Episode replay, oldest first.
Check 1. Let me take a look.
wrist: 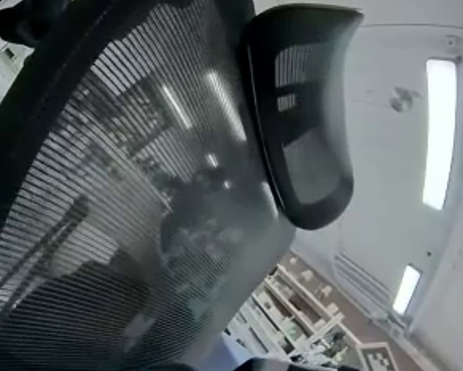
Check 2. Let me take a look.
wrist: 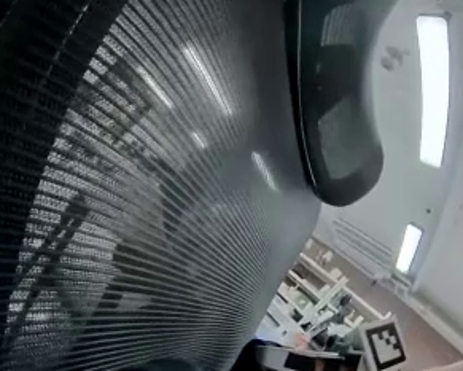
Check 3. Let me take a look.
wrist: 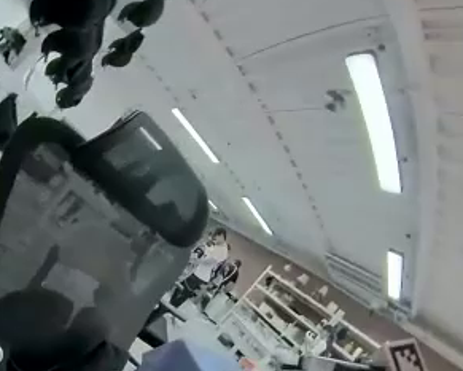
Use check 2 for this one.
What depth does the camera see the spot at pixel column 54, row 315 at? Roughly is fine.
Approximately 85 mm
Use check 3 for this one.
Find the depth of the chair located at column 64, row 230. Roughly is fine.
Approximately 392 mm
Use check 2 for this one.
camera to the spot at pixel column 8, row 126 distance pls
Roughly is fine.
Approximately 64 mm
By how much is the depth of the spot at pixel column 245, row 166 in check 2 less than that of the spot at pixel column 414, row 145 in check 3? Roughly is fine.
1752 mm
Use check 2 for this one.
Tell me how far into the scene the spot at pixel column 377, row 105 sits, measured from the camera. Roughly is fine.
Approximately 2438 mm
